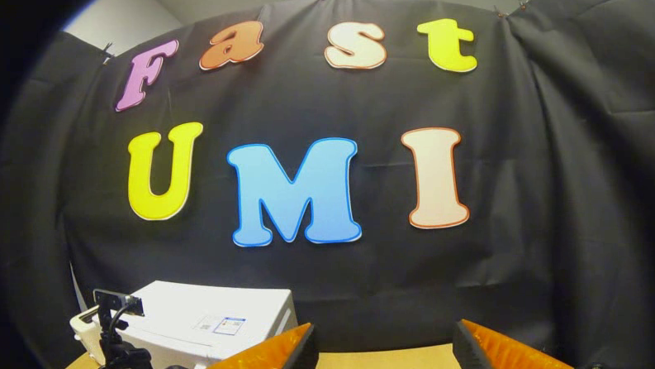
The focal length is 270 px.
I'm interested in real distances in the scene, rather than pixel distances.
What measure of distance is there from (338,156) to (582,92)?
0.75 metres

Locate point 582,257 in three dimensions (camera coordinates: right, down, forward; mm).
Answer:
(646, 194, 418)

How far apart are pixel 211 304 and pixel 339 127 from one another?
23.21 inches

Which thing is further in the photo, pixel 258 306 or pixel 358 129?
pixel 358 129

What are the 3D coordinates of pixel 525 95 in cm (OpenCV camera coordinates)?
(60.9, -35.7, 63.7)

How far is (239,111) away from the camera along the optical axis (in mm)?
721

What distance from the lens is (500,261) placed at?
0.60 metres

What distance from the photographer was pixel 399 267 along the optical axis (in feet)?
2.15

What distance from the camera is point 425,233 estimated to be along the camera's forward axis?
66.5 centimetres

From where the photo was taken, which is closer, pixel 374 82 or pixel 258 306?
pixel 258 306

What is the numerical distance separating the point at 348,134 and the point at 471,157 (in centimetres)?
35.7

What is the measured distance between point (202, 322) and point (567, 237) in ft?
2.94

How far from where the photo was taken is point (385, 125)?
71.4 centimetres

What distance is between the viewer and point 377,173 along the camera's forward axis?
69.9 centimetres

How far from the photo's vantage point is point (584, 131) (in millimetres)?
454

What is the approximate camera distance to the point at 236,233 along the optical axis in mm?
696
